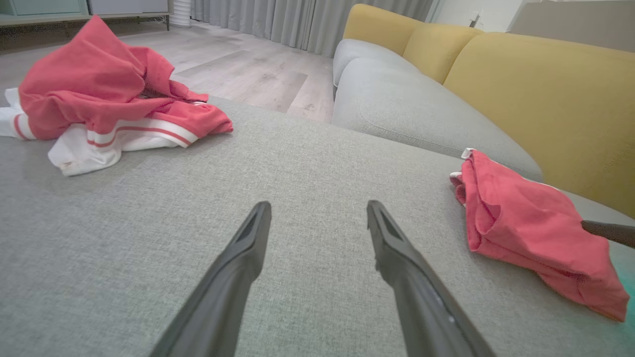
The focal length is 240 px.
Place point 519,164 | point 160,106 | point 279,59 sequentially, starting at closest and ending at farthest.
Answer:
point 160,106
point 519,164
point 279,59

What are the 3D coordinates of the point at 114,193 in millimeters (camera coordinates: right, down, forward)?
(-161, 3, 186)

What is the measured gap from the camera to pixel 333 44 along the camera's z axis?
10.662ft

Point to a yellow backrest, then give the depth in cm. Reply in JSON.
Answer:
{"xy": [536, 89], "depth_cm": 80.1}

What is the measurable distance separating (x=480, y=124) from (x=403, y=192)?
651 millimetres

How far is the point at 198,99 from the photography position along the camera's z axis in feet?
0.993

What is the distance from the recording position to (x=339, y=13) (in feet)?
10.019

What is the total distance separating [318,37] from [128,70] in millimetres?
3592

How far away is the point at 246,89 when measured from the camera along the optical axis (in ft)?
5.016

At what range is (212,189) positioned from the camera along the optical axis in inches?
8.30

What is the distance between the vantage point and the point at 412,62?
6.754 ft

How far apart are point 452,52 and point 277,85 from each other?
1.155 metres

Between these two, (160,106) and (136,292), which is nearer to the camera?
(136,292)

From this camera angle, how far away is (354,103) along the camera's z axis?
72.2cm

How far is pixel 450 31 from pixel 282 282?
1992mm

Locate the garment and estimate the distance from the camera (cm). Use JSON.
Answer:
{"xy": [526, 233], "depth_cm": 20.4}

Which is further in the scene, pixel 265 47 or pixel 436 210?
pixel 265 47

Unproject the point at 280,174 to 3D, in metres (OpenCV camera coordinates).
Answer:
(-0.039, -0.016, 0.247)

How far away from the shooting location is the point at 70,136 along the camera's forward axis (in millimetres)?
198
